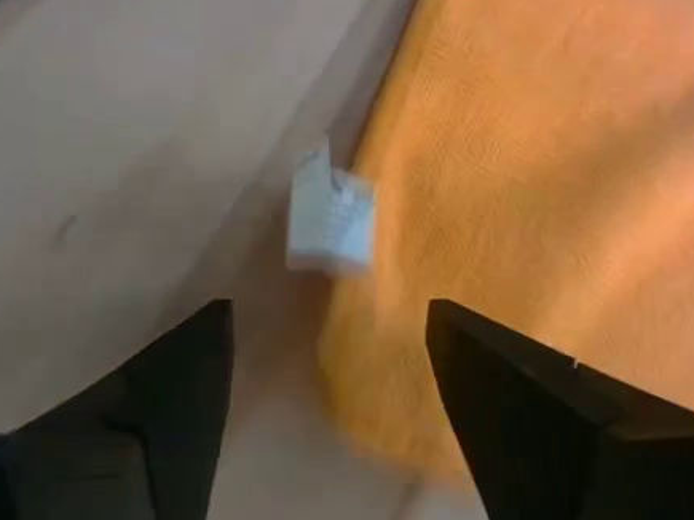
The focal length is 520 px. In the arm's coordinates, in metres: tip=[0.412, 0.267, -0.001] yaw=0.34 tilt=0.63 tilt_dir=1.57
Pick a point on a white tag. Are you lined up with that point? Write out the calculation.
White tag: pixel (331, 227)
Going straight down, the gripper lands at: (331, 325)
Gap right in the image ≈ -0.004 m
Gap up in the image ≈ 0.019 m
Image right, in the arm's axes = (cos(yaw), sin(yaw)) = (cos(0.34), sin(0.34)) = (0.943, 0.333)
Image up, in the arm's axes = (-sin(yaw), cos(yaw)) = (-0.333, 0.943)
Move = gap right * image right + gap up * image up = -0.004 * (0.943, 0.333) + 0.019 * (-0.333, 0.943) = (-0.010, 0.017) m
New position = tip + move = (0.412, 0.267) + (-0.010, 0.017) = (0.402, 0.284) m
Distance to move = sqrt((-0.010)^2 + 0.017^2) = 0.01972 m
Lined up (within 0.02 m)? 0.01972 < 0.02, so yes
